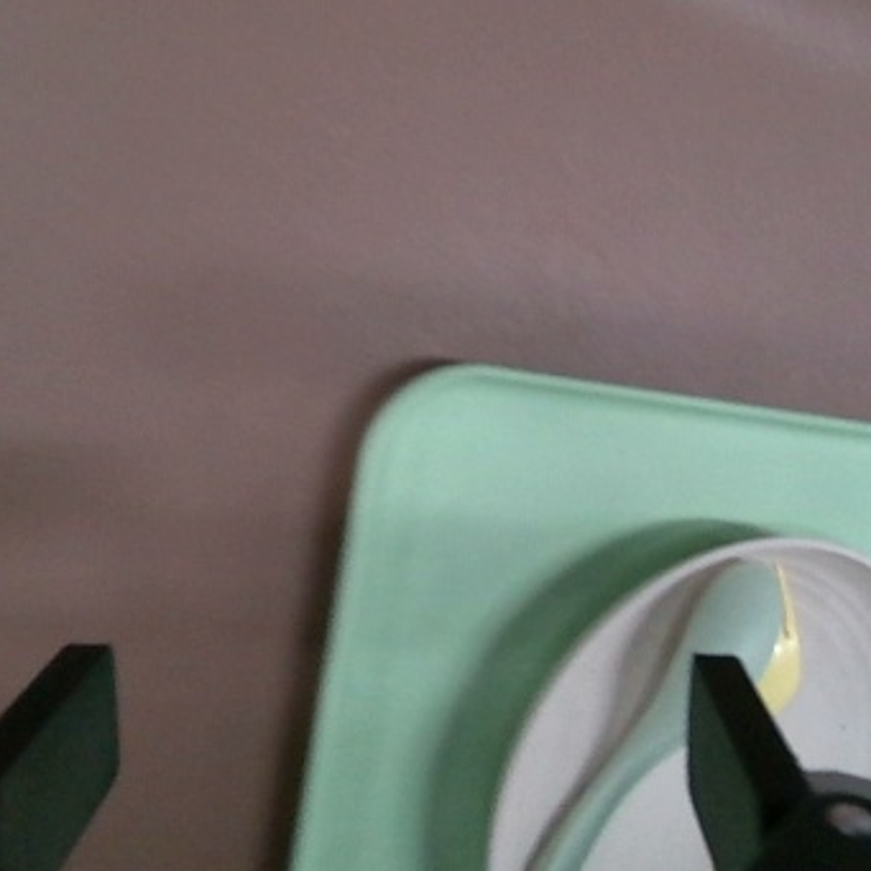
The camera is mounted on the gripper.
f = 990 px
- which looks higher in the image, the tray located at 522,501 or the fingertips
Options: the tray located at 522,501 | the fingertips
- the tray located at 522,501
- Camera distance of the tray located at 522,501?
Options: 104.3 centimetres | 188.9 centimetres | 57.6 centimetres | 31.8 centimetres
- 31.8 centimetres
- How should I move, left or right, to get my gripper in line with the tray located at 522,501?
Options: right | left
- right
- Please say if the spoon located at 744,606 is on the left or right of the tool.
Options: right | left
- right
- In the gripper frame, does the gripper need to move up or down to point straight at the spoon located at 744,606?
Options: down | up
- down
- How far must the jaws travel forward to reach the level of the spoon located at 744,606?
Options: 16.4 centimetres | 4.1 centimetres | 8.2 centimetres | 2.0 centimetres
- 16.4 centimetres
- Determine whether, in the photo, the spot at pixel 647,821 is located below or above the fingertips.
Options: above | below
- below
